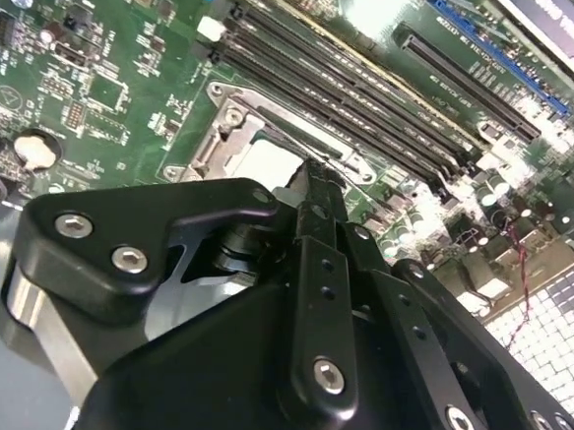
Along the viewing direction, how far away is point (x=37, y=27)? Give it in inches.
6.6 in.
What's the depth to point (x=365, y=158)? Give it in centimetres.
21.2 cm.
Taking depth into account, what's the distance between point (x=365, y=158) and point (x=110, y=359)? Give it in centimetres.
17.3 cm.
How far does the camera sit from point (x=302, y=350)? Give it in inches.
2.6 in.
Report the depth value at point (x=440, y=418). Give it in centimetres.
6.3 cm.
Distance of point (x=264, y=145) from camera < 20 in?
Yes.
